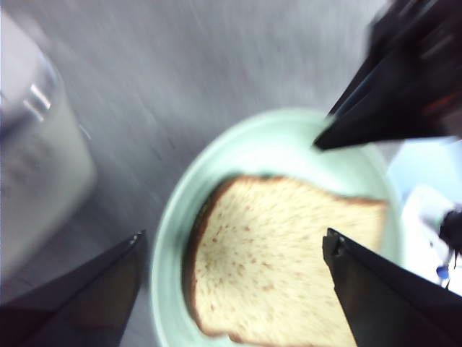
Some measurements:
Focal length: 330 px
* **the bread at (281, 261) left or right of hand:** Right
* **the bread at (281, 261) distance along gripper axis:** 7.9 centimetres
